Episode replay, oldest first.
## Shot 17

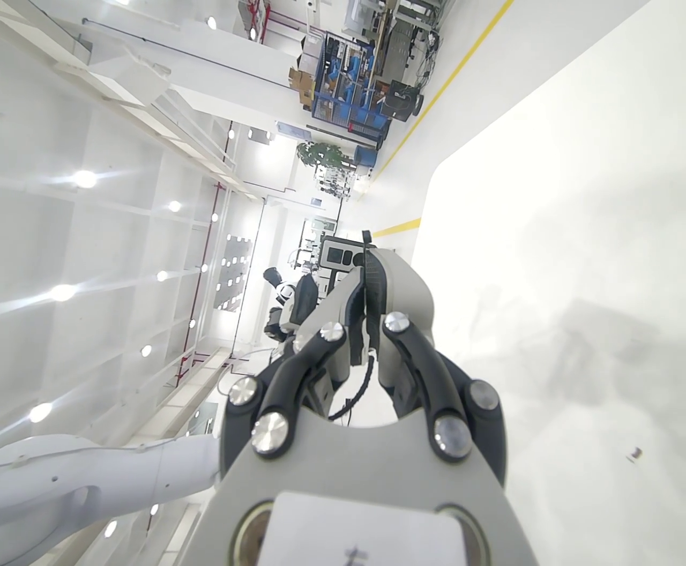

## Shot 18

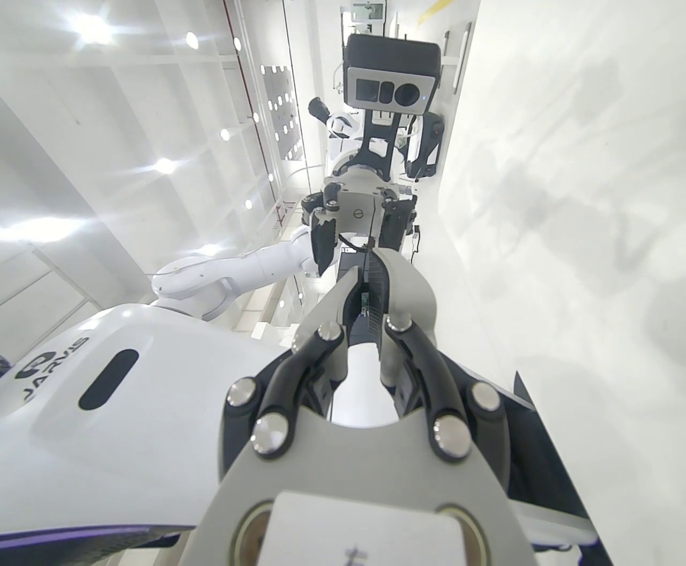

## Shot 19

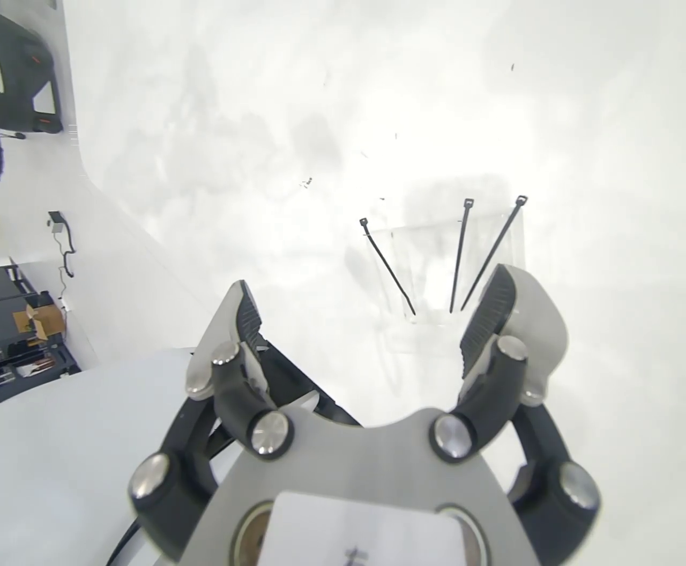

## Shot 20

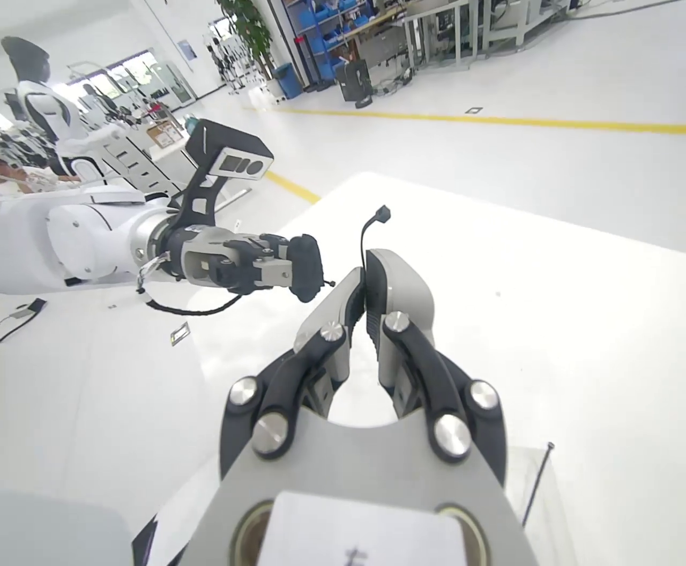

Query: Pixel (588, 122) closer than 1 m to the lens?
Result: No
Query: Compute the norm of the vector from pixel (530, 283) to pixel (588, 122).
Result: About 2.02 m
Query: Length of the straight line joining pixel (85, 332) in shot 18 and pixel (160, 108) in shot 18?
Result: About 5.55 m
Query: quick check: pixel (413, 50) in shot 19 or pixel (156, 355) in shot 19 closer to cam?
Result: Pixel (413, 50) in shot 19
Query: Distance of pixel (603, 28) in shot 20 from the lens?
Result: About 2.44 m
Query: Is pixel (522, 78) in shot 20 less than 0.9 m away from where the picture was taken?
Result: No
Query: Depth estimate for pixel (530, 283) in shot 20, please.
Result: About 0.35 m
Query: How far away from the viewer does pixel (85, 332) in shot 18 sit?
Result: About 0.31 m
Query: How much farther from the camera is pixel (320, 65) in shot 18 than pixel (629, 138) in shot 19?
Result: 5.60 m
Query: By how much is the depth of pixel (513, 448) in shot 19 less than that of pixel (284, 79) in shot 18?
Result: 5.79 m
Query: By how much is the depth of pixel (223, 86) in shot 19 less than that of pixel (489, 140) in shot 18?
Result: 0.09 m
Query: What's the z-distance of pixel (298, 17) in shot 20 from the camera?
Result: About 3.57 m
